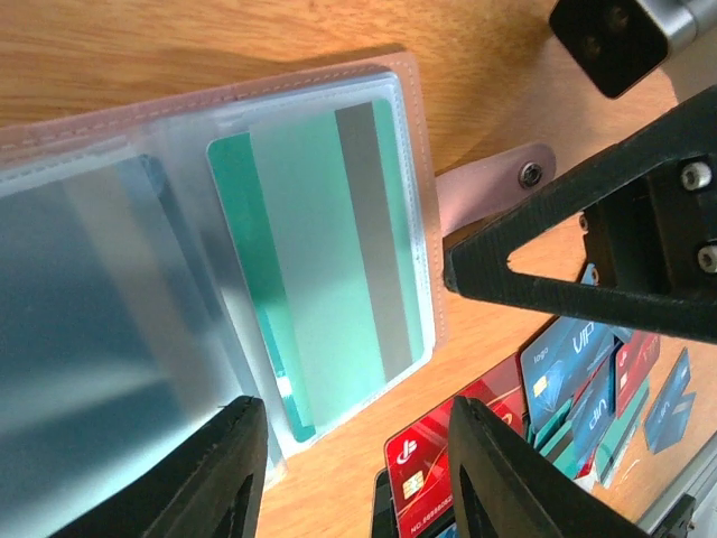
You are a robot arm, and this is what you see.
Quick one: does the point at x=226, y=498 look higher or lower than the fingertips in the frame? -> In the frame, the point at x=226, y=498 appears lower than the fingertips.
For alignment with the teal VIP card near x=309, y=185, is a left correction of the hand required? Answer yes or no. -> Yes.
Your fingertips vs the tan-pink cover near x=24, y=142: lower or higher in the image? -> The fingertips are lower in the image.
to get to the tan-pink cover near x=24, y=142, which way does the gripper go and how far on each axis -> Move 64 mm left, 57 mm up and 13 mm forward.
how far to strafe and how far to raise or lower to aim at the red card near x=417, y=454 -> You'd go 24 mm right and 74 mm down.
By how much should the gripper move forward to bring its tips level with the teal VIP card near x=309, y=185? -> Close to 41 mm.
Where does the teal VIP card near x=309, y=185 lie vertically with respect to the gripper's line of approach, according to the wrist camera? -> 41 mm up in the tool frame.
